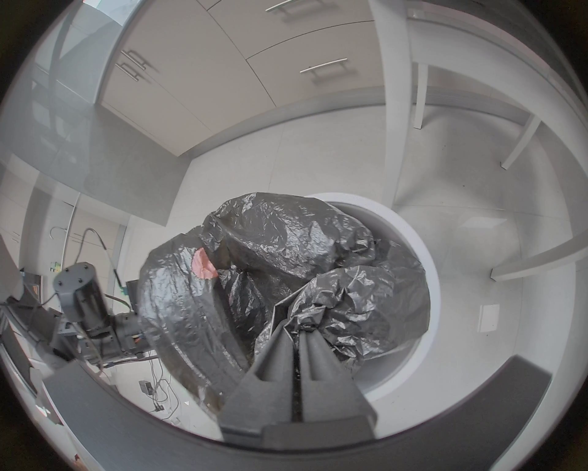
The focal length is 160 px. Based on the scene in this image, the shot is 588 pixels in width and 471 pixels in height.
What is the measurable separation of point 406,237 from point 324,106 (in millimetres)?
678

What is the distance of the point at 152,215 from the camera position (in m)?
0.76

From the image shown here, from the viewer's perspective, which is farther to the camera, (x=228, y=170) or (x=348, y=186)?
(x=228, y=170)

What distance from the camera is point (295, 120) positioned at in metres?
0.62

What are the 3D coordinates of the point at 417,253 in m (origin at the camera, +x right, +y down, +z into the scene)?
(0.111, 0.016, 0.119)

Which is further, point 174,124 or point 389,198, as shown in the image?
point 174,124

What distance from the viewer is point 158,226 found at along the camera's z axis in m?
0.91

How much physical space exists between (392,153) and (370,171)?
0.27m

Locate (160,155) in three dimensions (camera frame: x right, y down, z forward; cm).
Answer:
(-83.9, -50.6, 75.1)

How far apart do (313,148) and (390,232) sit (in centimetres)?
49.4

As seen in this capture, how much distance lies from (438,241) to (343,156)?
0.37 metres

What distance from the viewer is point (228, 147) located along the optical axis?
2.574ft

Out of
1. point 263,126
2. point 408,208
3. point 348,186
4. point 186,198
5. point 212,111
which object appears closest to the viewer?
point 408,208

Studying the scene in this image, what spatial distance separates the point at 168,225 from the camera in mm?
832

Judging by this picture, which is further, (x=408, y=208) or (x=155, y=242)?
(x=155, y=242)

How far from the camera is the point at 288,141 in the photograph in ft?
1.94

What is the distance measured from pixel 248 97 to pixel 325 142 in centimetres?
35.5

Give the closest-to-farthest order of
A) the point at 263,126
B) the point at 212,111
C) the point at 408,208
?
the point at 408,208, the point at 212,111, the point at 263,126

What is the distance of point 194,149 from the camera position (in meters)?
0.87

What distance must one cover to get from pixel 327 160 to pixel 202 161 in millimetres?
829

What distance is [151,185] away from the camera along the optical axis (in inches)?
28.86

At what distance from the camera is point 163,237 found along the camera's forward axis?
0.83 metres

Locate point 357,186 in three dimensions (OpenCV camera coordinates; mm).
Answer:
(183, -138, 421)
